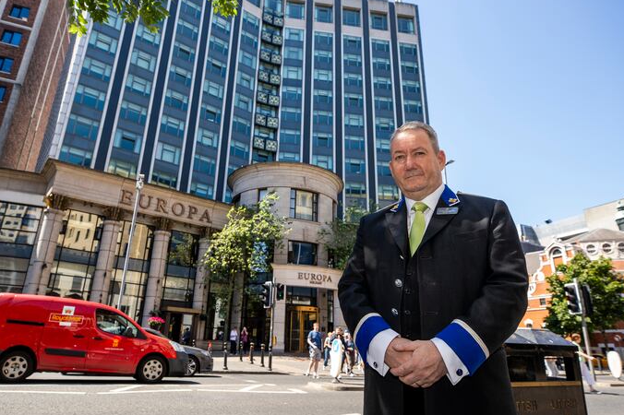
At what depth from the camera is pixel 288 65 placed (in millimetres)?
53744

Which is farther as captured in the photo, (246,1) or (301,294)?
(246,1)

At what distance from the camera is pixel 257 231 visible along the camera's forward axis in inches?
1007

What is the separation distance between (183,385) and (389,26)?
62966 millimetres

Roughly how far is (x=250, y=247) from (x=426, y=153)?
79.1ft

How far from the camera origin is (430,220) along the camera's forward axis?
7.15ft

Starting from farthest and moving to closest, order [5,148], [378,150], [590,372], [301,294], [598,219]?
[598,219], [378,150], [5,148], [301,294], [590,372]

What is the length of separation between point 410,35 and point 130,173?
4834 centimetres

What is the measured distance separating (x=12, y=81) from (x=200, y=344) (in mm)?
33966

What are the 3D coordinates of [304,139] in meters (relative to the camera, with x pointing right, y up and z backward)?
(-1.10, 9.16, -50.42)

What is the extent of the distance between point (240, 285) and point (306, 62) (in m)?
38.8

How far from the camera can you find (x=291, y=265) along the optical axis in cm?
2746

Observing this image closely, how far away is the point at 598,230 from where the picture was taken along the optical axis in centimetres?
4566

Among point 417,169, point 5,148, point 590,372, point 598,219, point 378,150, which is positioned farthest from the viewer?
point 598,219

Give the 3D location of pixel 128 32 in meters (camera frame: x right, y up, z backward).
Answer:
(-19.85, 18.95, -39.31)

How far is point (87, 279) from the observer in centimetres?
2603

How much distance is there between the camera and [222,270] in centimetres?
2613

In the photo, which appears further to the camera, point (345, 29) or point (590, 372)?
point (345, 29)

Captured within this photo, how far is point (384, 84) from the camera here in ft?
184

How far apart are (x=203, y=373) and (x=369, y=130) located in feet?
142

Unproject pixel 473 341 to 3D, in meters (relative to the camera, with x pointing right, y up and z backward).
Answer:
(0.71, -0.59, -1.73)

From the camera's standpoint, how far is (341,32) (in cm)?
5811

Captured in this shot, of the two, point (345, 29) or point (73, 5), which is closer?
point (73, 5)
